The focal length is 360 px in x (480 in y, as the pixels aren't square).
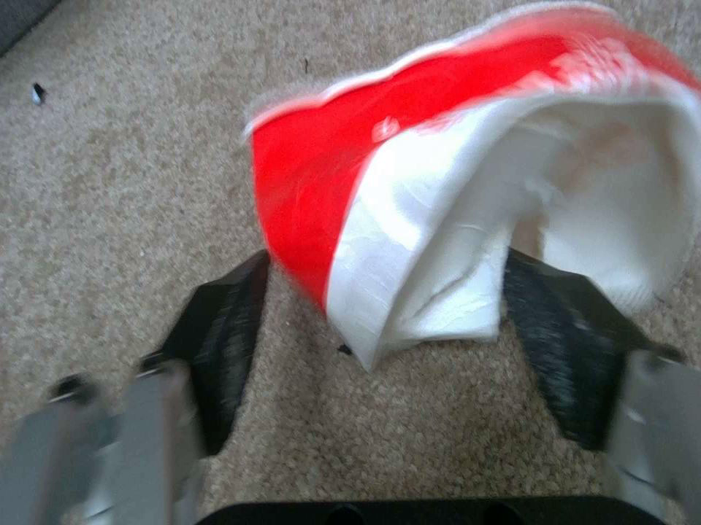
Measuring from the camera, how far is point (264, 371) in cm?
14.5

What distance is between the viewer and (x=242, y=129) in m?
0.198

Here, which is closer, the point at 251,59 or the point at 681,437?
the point at 681,437

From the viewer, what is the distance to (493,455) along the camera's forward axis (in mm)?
126

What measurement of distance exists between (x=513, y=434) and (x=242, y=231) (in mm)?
135

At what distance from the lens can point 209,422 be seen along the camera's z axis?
89mm

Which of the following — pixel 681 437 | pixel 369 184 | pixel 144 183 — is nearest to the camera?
pixel 681 437

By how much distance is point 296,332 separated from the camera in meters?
0.150

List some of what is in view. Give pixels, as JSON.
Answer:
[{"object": "crinkly red-and-white snack wrapper", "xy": [467, 191]}]

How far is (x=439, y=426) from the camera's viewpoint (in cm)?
13.2

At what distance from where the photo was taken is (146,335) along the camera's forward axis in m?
0.159

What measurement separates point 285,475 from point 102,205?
0.150 m

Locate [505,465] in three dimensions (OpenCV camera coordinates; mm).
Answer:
(55, 55, 125)

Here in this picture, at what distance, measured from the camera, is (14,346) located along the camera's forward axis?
6.44 inches

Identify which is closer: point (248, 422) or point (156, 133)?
point (248, 422)

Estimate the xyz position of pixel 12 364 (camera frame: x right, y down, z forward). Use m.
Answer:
(-0.156, 0.036, 0.161)

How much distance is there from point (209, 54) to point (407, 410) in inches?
7.99

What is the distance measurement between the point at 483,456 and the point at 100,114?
25.3 cm
